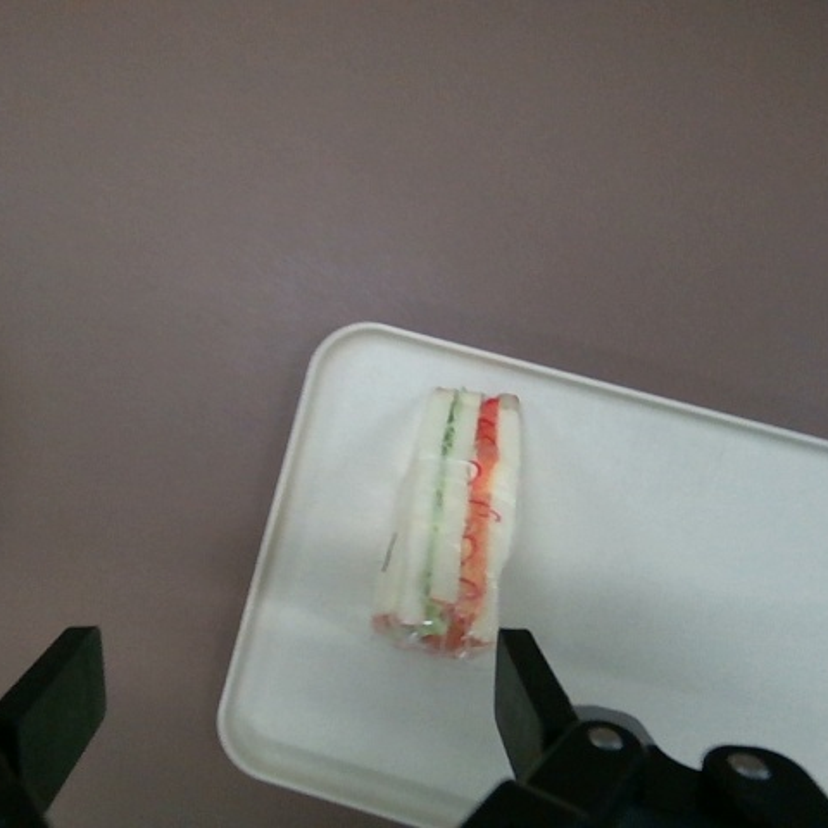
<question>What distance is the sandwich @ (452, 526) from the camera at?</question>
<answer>0.304 m</answer>
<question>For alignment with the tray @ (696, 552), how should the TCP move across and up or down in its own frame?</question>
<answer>0.202 m to the right, 0.053 m down</answer>
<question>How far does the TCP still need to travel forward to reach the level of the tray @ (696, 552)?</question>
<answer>0.198 m</answer>
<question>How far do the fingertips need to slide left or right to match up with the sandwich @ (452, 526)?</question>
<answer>0.057 m to the right</answer>
